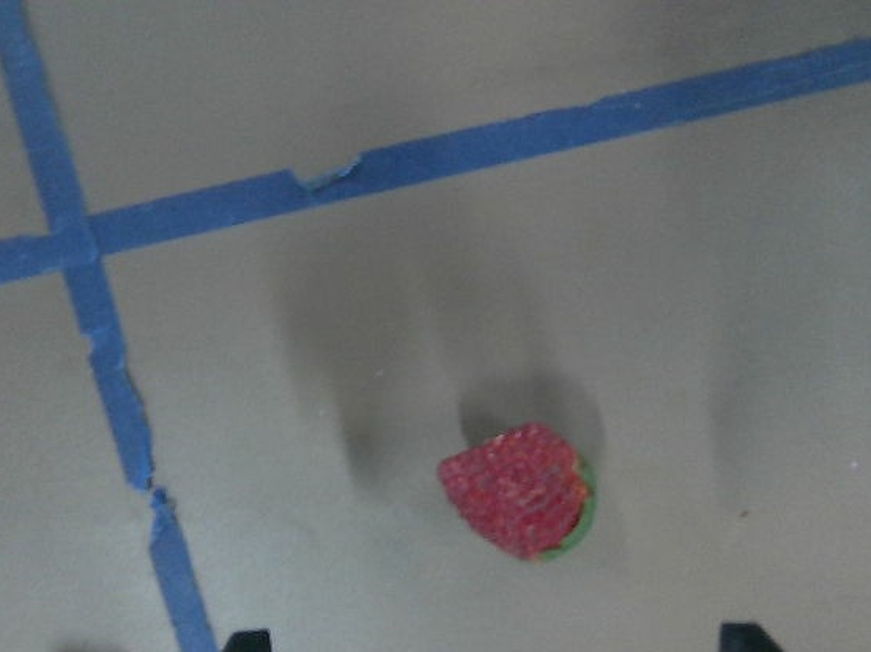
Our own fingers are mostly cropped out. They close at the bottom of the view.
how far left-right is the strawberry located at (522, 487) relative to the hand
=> 0.007 m to the right
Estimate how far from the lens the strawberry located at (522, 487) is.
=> ~0.166 m
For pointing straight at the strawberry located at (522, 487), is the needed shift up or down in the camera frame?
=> up
